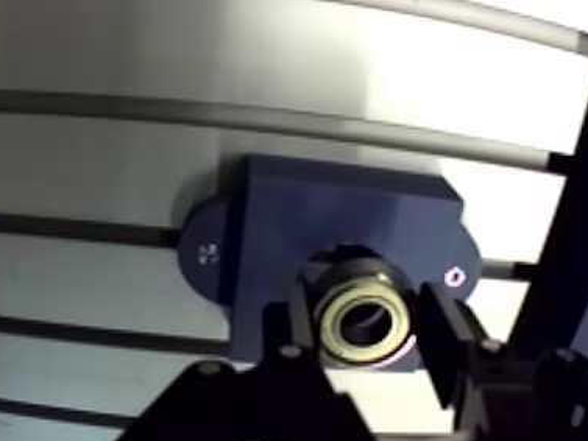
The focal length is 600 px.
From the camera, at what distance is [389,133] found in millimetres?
221

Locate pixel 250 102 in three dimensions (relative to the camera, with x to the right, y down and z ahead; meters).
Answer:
(-0.015, -0.041, 0.206)

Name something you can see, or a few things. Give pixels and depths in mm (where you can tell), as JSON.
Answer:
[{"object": "small metal ring bearing", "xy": [364, 318]}, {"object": "dark blue housing", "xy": [286, 231], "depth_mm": 201}]

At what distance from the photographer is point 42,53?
0.192 meters

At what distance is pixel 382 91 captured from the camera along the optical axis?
0.208m

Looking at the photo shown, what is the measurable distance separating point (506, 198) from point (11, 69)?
19.4 cm

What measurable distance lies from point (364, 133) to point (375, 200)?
0.033 metres

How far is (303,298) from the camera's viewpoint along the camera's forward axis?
16.7cm

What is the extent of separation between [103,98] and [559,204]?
0.186 meters

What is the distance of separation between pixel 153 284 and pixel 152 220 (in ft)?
0.093

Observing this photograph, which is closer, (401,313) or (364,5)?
(401,313)

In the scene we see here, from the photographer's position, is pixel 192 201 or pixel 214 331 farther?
pixel 214 331

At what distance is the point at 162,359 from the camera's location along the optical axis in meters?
0.249

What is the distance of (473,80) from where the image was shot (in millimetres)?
208

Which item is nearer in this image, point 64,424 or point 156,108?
point 156,108

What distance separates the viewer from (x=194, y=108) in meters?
0.212

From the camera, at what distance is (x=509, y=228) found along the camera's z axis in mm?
235

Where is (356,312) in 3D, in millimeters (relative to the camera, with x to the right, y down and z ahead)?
(19, 27, 178)
